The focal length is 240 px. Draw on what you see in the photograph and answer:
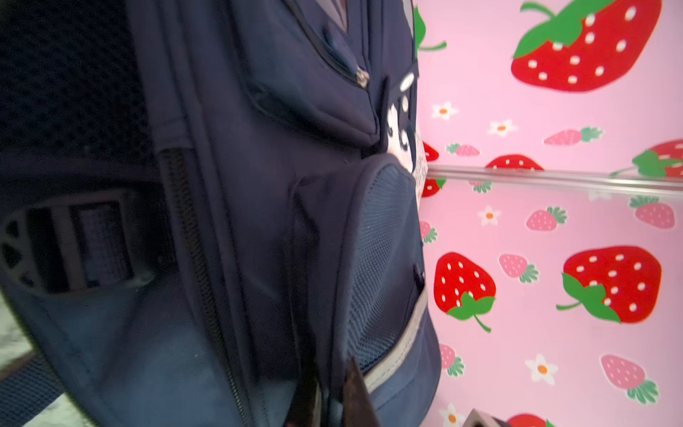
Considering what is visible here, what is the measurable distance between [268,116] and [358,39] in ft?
0.417

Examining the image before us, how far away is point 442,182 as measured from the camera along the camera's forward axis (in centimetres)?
84.4

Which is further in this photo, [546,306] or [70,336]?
[546,306]

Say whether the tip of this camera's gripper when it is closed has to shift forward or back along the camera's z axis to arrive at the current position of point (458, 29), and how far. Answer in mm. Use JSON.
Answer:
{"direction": "forward", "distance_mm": 326}

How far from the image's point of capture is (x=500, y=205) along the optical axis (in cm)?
74.1

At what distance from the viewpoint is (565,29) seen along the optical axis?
376 millimetres

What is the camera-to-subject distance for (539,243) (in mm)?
669

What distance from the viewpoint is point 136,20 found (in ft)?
0.220

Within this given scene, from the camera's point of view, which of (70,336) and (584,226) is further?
(584,226)

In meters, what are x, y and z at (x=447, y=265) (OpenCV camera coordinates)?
(0.368, 0.125, 0.761)

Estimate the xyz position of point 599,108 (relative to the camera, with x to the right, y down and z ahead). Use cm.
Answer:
(53.2, -21.5, 47.5)

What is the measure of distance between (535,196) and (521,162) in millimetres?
108

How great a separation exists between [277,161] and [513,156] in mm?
803

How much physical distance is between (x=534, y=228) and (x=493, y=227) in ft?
0.322

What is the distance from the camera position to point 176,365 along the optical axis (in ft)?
0.336

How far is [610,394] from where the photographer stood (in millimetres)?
532

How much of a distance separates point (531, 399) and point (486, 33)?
2.517 ft

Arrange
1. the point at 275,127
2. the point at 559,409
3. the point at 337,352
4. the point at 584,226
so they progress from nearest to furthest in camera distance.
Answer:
the point at 337,352
the point at 275,127
the point at 559,409
the point at 584,226

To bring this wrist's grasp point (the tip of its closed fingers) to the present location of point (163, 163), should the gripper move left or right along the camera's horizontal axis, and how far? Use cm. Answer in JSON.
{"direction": "left", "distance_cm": 5.1}

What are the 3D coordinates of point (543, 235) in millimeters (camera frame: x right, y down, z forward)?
(598, 30, 672)

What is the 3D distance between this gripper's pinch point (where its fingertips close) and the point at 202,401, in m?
0.067

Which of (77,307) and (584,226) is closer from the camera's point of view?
(77,307)

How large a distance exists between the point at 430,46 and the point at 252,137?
52.3cm

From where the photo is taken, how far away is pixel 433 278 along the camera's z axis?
0.769 metres

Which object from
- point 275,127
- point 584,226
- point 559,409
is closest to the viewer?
point 275,127

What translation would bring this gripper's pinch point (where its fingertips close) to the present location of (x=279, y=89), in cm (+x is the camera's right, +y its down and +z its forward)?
(-2.0, -10.0, 0.0)

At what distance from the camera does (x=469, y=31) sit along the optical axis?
41.8 cm
